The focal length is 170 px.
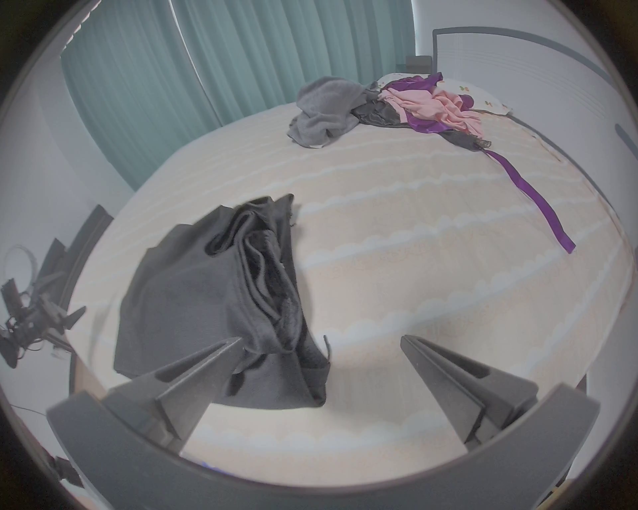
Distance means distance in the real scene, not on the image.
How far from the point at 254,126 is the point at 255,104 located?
88.1 cm

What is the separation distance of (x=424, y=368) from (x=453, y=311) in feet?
0.24

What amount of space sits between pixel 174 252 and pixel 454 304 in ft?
1.00

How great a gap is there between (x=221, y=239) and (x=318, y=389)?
17.2 cm

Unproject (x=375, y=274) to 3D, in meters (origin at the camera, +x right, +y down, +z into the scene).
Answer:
(0.050, 0.016, 0.145)

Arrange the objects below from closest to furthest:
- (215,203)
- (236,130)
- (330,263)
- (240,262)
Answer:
(240,262) → (330,263) → (215,203) → (236,130)

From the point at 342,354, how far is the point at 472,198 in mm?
238

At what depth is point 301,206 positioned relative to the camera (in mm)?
216

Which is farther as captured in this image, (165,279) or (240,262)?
(165,279)

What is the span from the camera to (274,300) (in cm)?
13.8

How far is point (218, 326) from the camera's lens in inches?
5.20

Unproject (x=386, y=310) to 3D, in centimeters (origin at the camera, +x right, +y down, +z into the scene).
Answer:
(5.3, 4.3, 12.5)

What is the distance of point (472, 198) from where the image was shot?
16.9 centimetres

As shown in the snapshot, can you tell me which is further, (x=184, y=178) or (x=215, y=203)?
(x=184, y=178)

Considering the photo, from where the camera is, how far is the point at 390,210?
7.17 inches

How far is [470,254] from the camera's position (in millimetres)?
132

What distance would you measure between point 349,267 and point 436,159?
9.72 inches

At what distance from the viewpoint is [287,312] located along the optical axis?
134 millimetres

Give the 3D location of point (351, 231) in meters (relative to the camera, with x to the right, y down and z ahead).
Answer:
(0.035, -0.024, 0.177)

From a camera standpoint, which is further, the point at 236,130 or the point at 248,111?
the point at 248,111

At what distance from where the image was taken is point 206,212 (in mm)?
264

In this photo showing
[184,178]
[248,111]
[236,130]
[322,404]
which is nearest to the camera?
[322,404]

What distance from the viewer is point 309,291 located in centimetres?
15.0
